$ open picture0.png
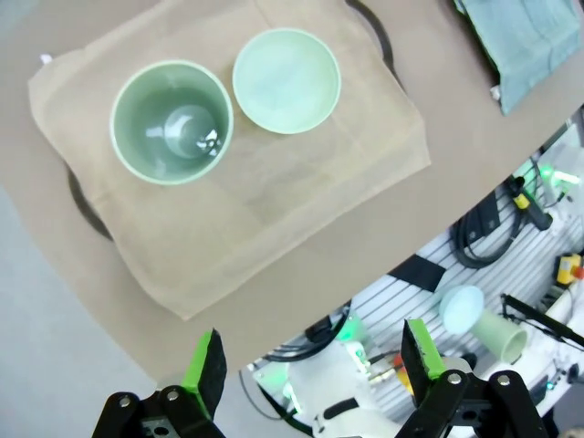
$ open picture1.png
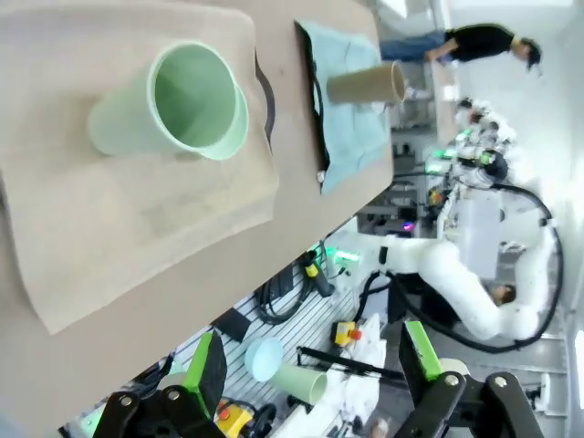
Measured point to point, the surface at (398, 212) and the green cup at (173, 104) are 239 cm apart.
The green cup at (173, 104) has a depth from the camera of 28 cm.
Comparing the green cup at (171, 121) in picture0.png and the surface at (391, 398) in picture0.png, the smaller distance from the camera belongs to the green cup at (171, 121) in picture0.png.
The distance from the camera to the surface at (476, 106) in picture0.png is 44 cm.
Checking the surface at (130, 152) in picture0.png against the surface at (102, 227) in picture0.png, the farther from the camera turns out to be the surface at (102, 227) in picture0.png.
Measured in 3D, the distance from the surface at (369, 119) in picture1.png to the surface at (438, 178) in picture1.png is 169 cm.
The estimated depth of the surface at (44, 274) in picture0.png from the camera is 111 cm.
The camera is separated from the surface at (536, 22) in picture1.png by 254 cm.
